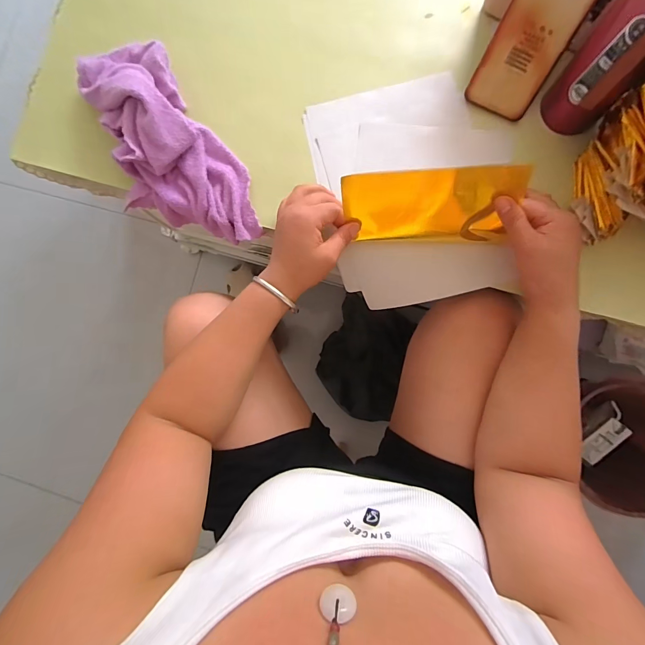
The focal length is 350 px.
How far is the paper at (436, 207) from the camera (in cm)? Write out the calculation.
Edges: (342, 206), (525, 194)
True span ~ 20.4 cm
Span in pixels = sqrt((525 - 342)**2 + (206 - 194)**2) = 183 px
Distance from the camera = focal length * true span / span in pixels = 350 * 20.4 / 183 = 39.0 cm
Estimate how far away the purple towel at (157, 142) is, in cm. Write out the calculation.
Edges: (148, 41), (231, 242)
True span ~ 27.8 cm
Span in pixels = sqrt((231 - 148)**2 + (242 - 41)**2) = 217 px
Distance from the camera = focal length * true span / span in pixels = 350 * 27.8 / 217 = 44.8 cm
